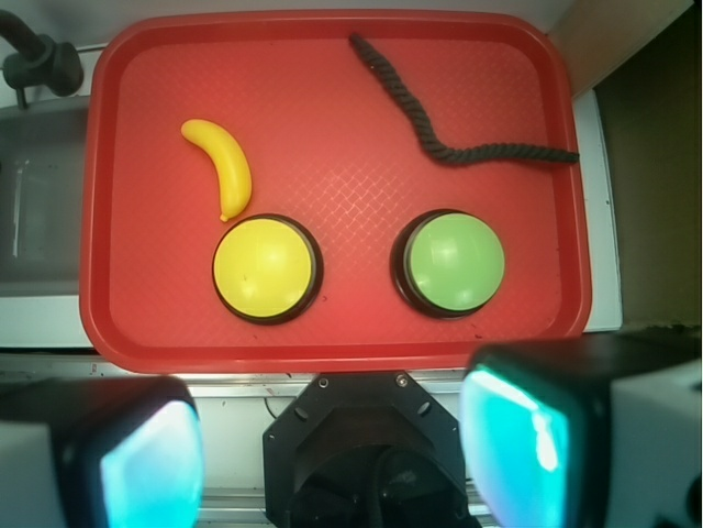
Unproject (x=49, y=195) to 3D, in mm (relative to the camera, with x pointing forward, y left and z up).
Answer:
(325, 270, 70)

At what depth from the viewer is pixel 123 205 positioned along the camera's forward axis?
0.314 metres

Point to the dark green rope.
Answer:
(432, 146)

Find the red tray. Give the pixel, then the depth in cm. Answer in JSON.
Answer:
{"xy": [120, 318], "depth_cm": 30.7}

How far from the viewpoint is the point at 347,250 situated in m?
0.310

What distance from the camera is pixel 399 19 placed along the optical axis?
31.1 cm

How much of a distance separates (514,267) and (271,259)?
0.207m

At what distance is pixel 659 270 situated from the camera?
0.914 feet

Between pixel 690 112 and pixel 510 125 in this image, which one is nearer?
pixel 690 112

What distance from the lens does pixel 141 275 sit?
309mm

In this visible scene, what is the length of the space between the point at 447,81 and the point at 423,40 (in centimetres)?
4.7

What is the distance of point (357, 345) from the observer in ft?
0.995

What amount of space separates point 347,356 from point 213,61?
0.955ft

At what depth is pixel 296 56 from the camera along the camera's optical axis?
0.325m

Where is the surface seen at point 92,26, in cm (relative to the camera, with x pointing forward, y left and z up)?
(31.8, 23.2, 23.3)

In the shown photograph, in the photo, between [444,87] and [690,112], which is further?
[444,87]

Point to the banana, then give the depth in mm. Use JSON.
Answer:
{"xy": [224, 165], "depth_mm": 297}

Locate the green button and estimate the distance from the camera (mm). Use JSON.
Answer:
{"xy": [452, 262], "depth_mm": 271}

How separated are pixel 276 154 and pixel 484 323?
23.2 centimetres

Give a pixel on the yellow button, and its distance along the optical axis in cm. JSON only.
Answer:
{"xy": [266, 267], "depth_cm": 27.0}

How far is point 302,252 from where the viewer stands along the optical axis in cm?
27.4
